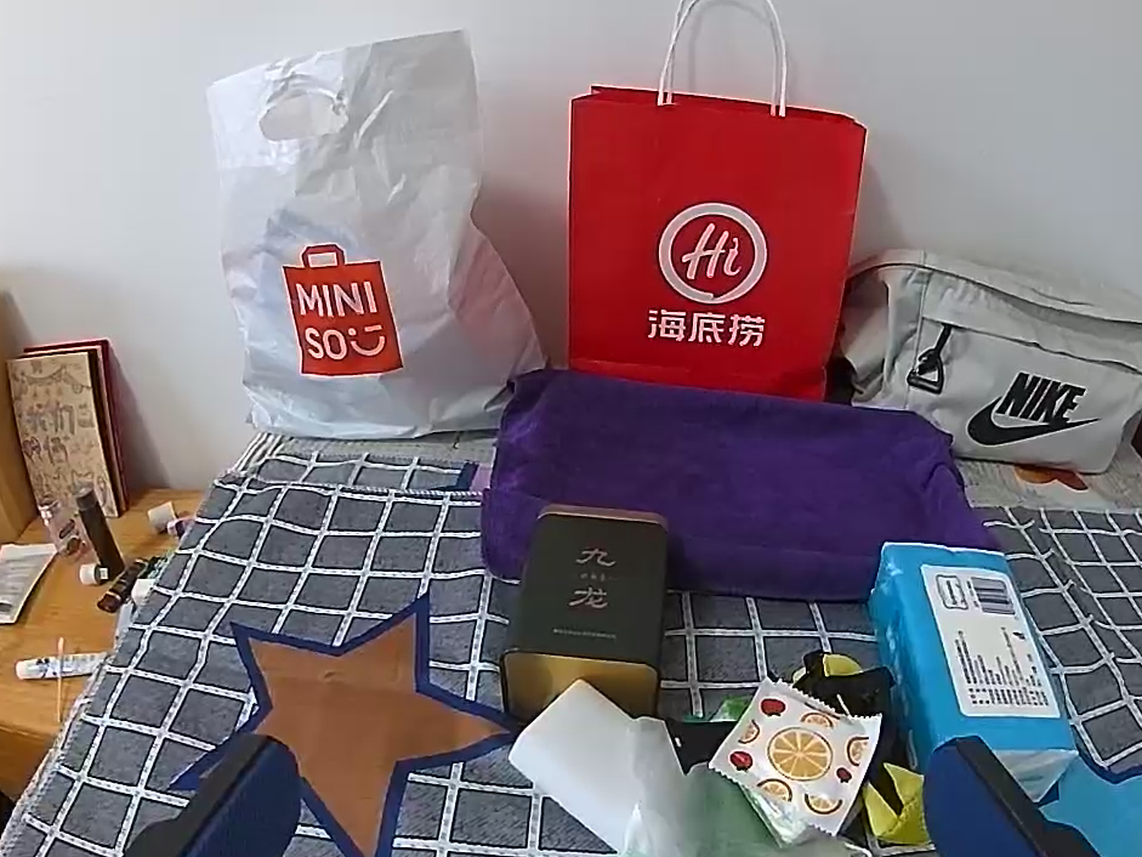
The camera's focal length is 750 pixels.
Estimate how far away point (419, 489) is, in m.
0.547
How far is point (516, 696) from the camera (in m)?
0.381
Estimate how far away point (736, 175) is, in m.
0.515
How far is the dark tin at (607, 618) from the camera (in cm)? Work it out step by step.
Real size ~ 7.7 cm
Endpoints: (512, 612), (663, 623)
Size in the image = sqrt((663 - 512)**2 + (623 - 612)**2) = 151 px
Distance from the camera = focal length * real size / size in the image = 750 * 7.7 / 151 = 38.2 cm
